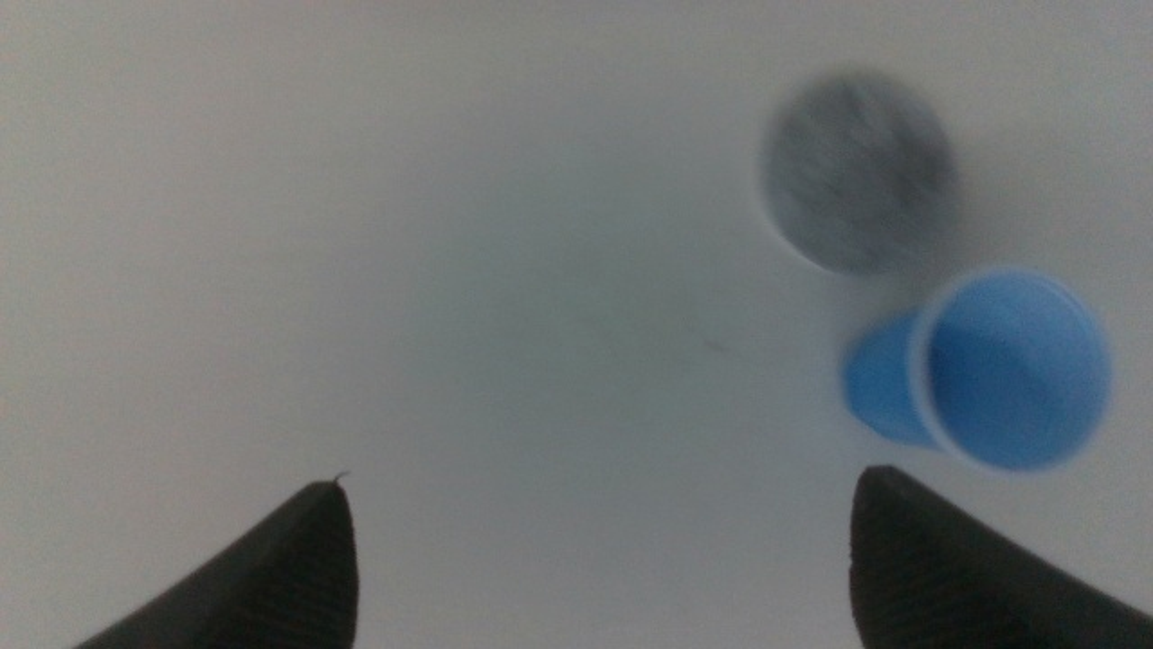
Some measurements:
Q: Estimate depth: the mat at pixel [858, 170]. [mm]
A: 336 mm, roughly.
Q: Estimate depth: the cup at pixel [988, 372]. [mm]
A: 302 mm, roughly.
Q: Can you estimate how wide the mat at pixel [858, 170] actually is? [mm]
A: It measures about 85 mm.
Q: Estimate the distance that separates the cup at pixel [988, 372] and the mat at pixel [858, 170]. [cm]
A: About 9.5 cm apart.
